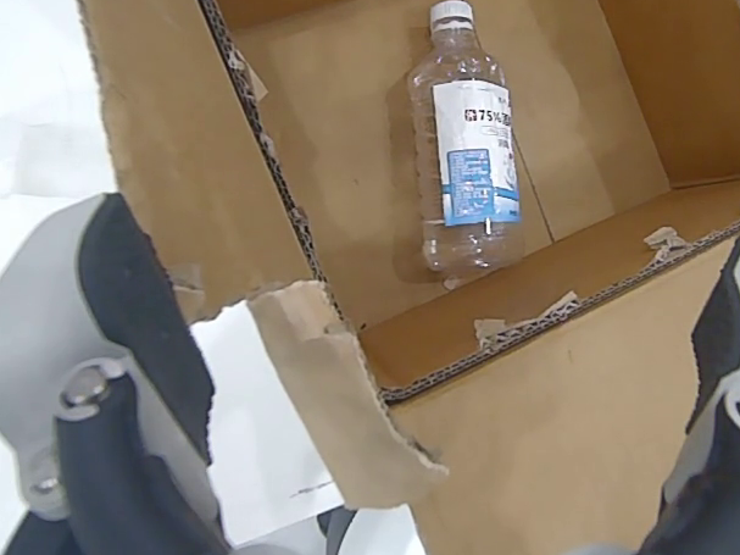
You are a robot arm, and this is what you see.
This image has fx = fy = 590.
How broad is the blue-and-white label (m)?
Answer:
~0.047 m
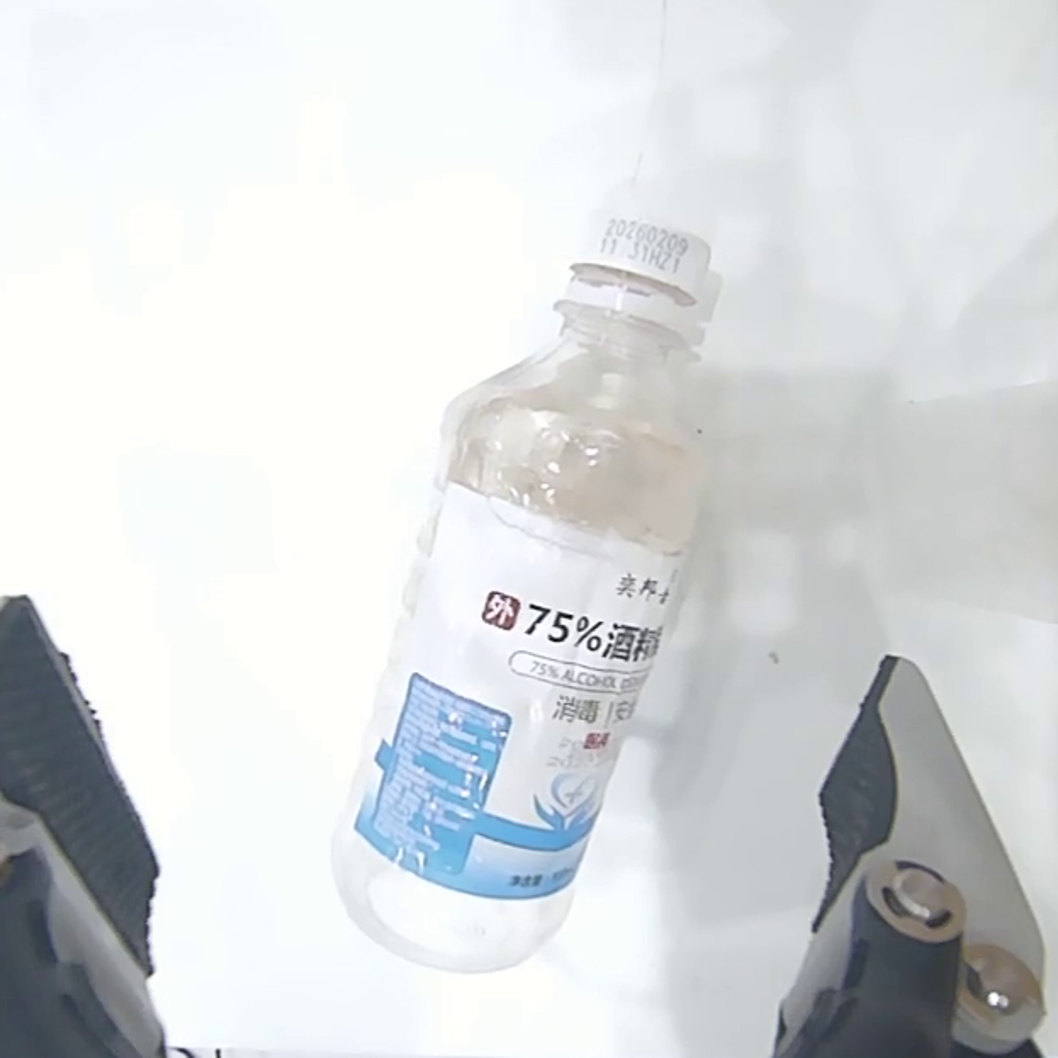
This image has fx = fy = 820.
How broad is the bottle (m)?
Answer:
~0.058 m
